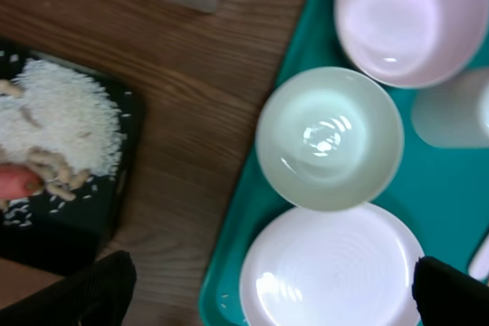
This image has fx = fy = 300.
I need to move sideways to line up with the white rice near x=71, y=109, and the move is 0.190 m left.
The black tray near x=58, y=244 sits 0.299 m from the gripper's fingertips.
In the photo, the carrot near x=14, y=182 is found to the left of the gripper.
